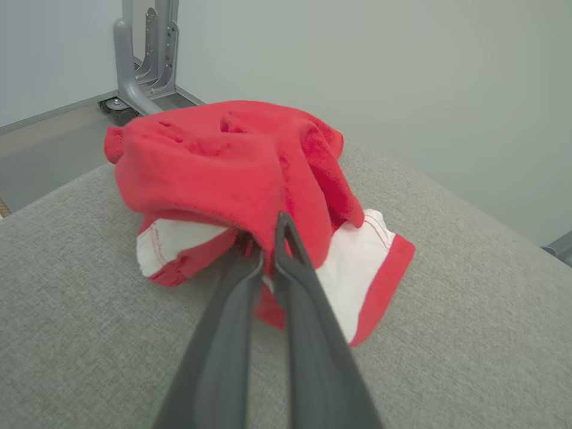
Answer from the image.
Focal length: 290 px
When you look at this picture and think about how far things are from the camera, which would you say is nearer, the spot at pixel 15,335 or the grey metal frame leg at 124,59?
the spot at pixel 15,335
Which is at a greater distance from the camera, the spot at pixel 359,249 or the spot at pixel 24,182?
the spot at pixel 24,182
Please compute the straight-line distance between the spot at pixel 552,350 and the grey metal frame leg at 124,59. (Unit: millimeters)
around 812 mm
Find the distance between the spot at pixel 401,302 and the camera. (Unit: millimeters)
around 195 mm
Give an estimate of the distance between the spot at pixel 15,335 and the spot at pixel 401,302. (Unit: millimeters)
around 211 mm
The spot at pixel 42,208: less than 400 mm from camera? Answer yes or no.
yes
i need the depth for the spot at pixel 552,350
(Unit: millimeters)
around 211 mm
What's the range from the camera to the spot at pixel 450,323 (millimeters)?
around 197 mm
